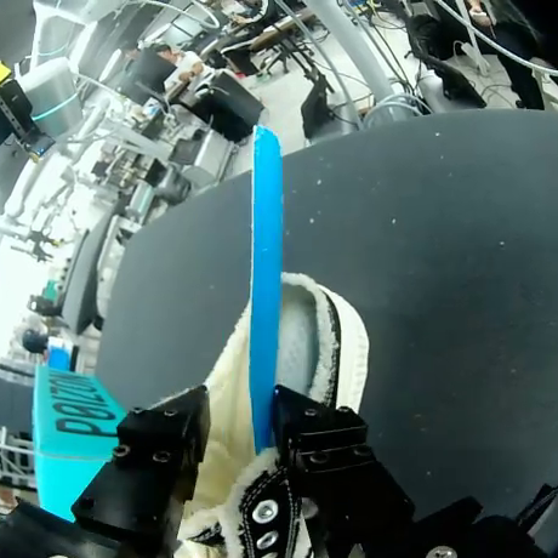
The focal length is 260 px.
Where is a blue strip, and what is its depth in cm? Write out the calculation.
Pixel: (267, 163)
Edges: (251, 289), (281, 289)
Span in pixels = 281 − 251 = 30 px
True span ≈ 1.1 cm
Depth = focal length × true span ÷ span in pixels = 260 × 1.1 ÷ 30 = 9.5 cm
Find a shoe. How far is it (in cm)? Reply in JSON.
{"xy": [246, 496], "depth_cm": 8.6}
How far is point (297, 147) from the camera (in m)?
1.39
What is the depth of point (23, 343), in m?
3.36
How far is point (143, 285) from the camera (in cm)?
44.2
